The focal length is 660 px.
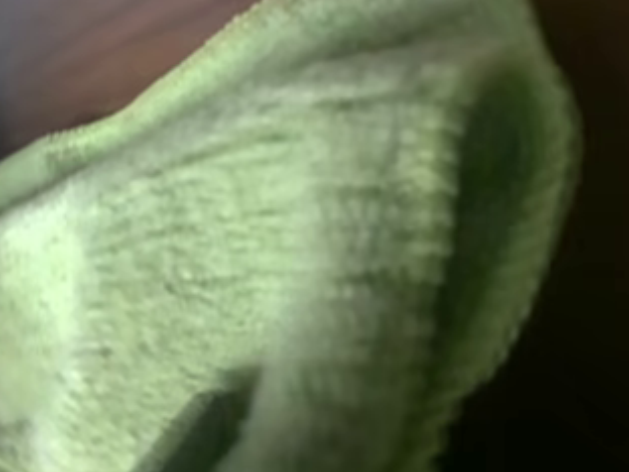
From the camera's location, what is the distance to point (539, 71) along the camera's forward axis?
8.3 cm

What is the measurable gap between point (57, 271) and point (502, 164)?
0.12 metres

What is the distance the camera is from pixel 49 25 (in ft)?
0.69

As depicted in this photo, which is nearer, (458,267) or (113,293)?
(458,267)

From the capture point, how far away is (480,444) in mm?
97

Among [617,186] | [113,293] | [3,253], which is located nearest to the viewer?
[617,186]

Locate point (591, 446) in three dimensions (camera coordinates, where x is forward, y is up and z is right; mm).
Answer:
(86, -27, 35)

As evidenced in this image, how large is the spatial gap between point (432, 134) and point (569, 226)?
0.02m

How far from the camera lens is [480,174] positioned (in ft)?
0.28

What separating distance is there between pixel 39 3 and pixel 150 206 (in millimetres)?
128

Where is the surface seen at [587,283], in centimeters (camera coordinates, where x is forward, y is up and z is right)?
(8.6, -0.6, 3.5)

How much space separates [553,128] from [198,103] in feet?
0.25

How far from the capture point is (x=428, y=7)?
3.85 inches

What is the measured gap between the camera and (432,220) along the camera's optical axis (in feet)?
0.29

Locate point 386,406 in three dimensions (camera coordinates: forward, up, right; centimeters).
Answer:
(8.5, -2.2, 0.9)

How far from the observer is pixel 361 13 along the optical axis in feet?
0.35

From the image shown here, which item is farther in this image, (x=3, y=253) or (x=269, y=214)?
(x=3, y=253)

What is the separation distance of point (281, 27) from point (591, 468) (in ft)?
0.28

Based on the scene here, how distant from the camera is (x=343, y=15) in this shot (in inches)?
4.26

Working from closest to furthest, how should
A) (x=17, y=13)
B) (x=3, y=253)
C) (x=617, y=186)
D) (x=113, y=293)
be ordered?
(x=617, y=186)
(x=113, y=293)
(x=3, y=253)
(x=17, y=13)

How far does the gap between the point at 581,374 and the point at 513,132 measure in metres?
0.03

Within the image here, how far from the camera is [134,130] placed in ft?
0.51

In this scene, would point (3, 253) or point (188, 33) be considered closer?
point (188, 33)
